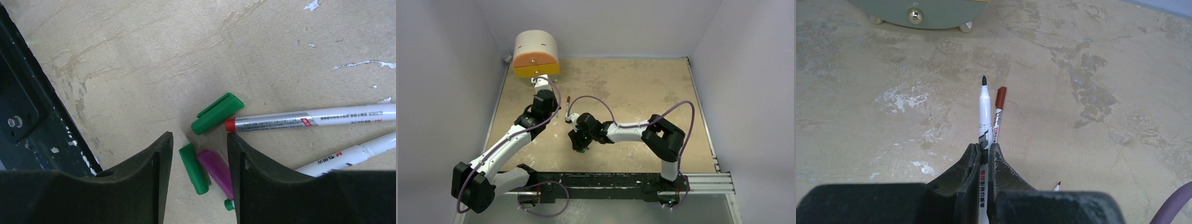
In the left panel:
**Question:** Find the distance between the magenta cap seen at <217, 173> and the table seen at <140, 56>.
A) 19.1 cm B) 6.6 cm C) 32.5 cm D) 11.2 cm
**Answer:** D)

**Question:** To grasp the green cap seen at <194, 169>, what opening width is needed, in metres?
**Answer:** 0.012 m.

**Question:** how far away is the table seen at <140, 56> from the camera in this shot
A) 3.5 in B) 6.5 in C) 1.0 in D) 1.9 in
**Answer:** B)

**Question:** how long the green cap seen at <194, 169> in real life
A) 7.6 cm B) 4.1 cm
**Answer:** B)

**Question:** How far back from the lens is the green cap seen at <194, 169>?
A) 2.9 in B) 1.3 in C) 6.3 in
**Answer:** C)

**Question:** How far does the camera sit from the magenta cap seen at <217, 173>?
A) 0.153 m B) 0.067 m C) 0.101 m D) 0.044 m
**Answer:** A)

